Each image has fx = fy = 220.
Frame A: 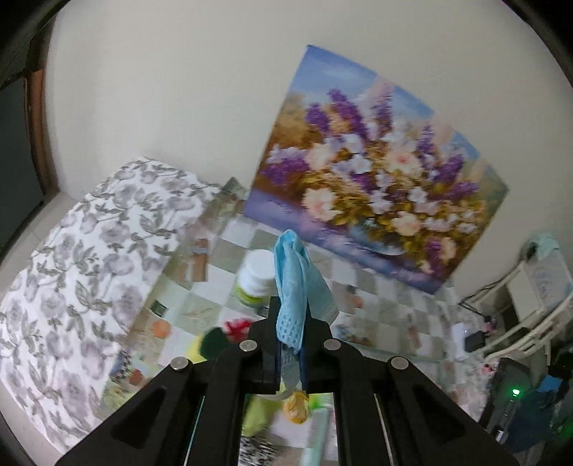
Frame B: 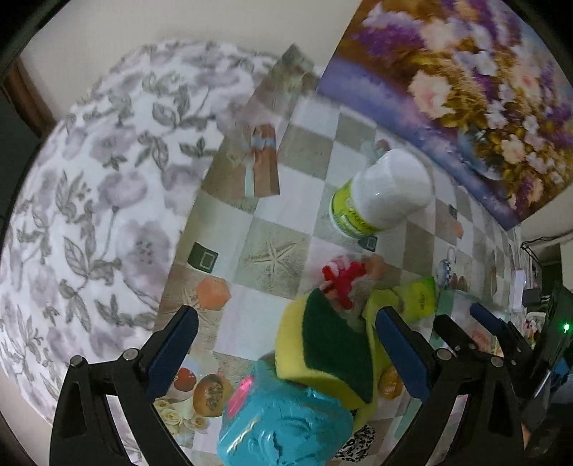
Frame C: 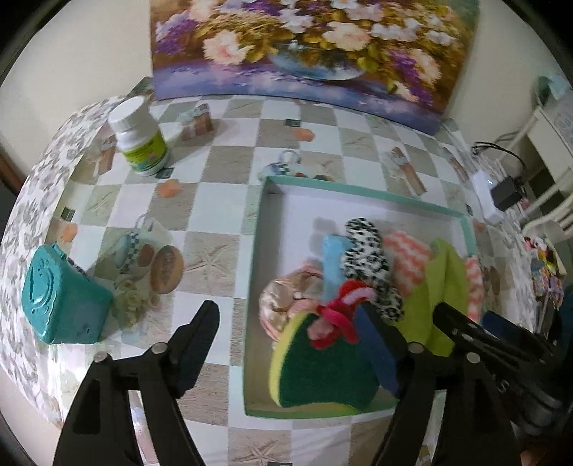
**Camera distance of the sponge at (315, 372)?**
13.6 cm

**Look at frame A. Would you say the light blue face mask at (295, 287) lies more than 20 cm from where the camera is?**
no

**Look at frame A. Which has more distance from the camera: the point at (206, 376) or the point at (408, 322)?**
the point at (408, 322)

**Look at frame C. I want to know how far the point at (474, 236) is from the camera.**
26.7 cm

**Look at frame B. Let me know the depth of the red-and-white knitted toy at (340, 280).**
19.4 cm

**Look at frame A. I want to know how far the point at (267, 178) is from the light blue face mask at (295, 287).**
37.4 cm

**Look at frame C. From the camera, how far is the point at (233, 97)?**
32.0 cm

